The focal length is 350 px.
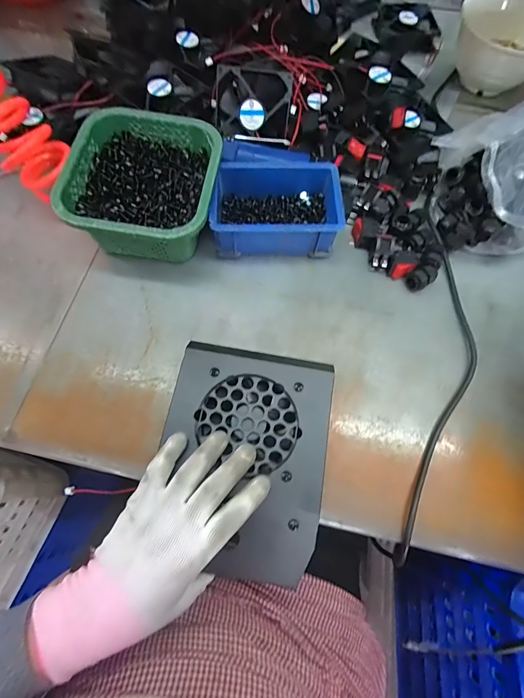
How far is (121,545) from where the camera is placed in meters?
0.262

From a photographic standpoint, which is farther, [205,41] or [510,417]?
[205,41]

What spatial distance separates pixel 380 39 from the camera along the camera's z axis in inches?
23.42

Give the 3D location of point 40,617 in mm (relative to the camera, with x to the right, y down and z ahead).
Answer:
(-155, 188, 242)

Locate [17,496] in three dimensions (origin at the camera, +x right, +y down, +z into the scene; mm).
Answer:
(-398, 241, 563)

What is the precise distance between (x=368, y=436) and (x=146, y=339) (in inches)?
10.26

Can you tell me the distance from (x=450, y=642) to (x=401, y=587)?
0.464 feet

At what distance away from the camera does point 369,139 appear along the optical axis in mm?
455

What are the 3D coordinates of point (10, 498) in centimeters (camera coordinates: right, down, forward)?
(-40.0, 23.8, 55.1)

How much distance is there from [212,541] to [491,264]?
44.1 cm

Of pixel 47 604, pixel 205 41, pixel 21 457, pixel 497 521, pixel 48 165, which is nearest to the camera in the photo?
pixel 47 604

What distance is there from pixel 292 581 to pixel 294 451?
10.5 centimetres

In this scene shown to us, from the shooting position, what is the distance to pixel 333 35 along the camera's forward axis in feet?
1.703

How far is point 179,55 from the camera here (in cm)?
47.4

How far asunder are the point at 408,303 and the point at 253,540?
0.980 feet

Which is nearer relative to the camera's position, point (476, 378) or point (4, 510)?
point (476, 378)

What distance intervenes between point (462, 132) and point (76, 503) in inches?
35.48

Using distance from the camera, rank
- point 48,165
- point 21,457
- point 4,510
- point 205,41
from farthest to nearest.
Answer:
point 21,457 > point 4,510 > point 205,41 > point 48,165

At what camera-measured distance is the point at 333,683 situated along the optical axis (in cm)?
34.0

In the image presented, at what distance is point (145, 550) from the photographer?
0.256m

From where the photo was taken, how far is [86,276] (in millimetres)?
407

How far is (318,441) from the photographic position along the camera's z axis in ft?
1.038

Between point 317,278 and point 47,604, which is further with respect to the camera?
point 317,278
